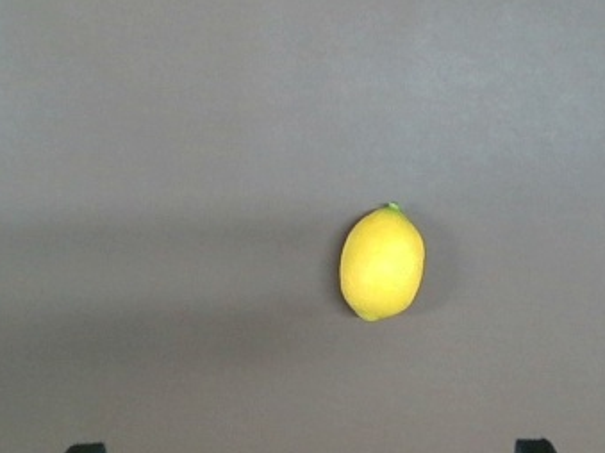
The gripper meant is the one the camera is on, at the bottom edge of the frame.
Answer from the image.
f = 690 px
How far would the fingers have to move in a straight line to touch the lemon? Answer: 35.2 cm
